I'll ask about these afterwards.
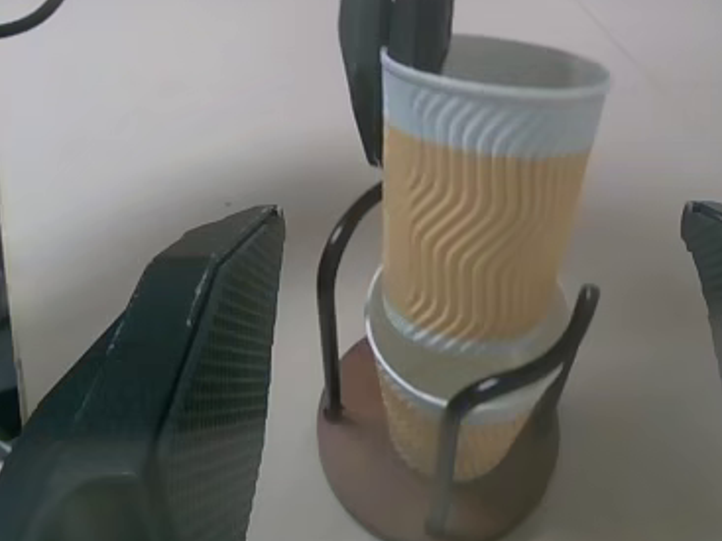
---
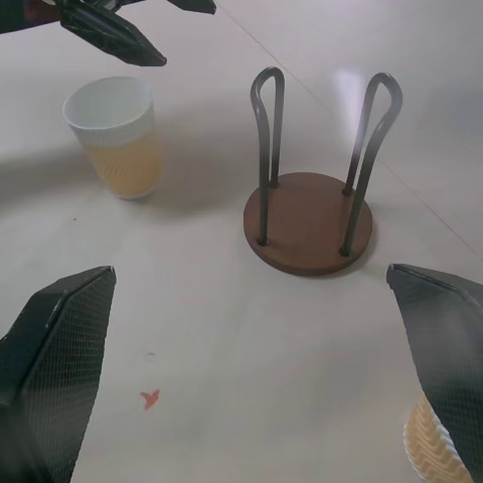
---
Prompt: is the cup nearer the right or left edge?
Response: Left.

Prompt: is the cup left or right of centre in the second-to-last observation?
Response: Right.

